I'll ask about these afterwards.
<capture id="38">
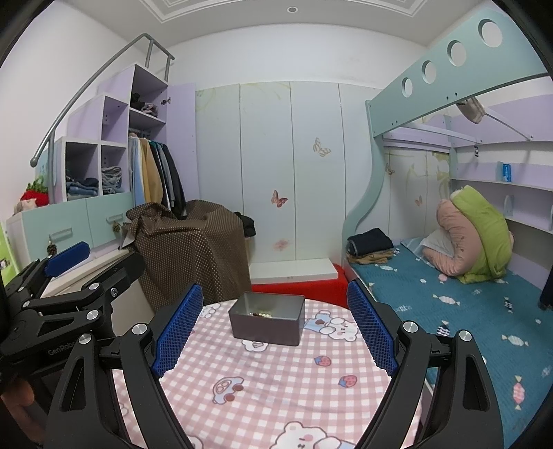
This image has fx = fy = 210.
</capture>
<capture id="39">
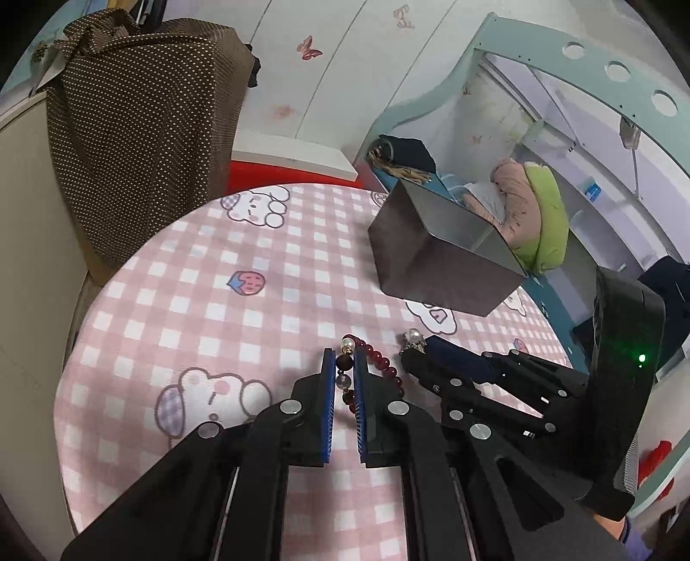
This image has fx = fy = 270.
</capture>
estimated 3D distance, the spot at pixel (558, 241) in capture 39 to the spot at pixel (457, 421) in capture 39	1.64 meters
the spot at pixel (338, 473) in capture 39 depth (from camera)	0.12 meters
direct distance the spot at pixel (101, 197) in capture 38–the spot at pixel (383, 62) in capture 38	2.41 meters
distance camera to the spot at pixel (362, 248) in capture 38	1.41 meters
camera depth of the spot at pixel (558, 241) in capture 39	1.16 meters
